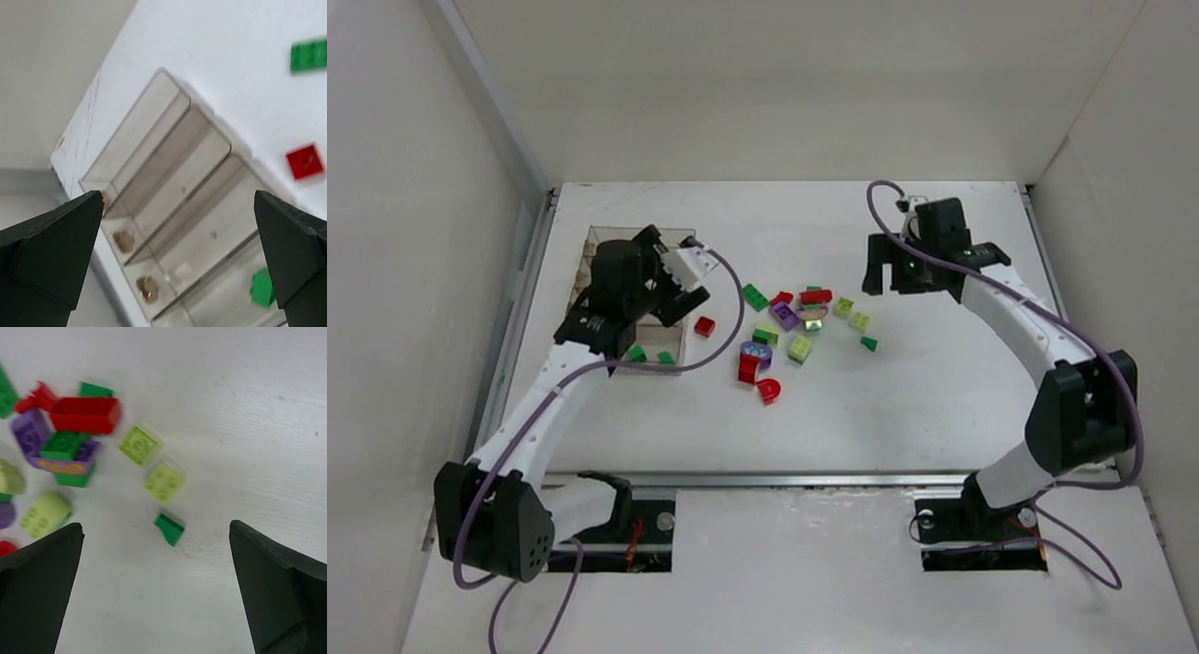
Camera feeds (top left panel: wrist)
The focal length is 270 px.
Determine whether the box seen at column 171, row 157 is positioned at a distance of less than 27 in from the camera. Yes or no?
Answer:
yes
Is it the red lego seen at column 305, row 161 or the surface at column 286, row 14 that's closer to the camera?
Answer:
That would be the red lego seen at column 305, row 161.
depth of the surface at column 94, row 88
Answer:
Approximately 54.2 cm.
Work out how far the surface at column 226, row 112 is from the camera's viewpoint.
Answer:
About 35.4 cm.
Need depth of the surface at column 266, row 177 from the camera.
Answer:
Somewhere near 31.3 cm.
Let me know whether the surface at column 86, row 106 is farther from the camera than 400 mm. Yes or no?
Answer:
yes
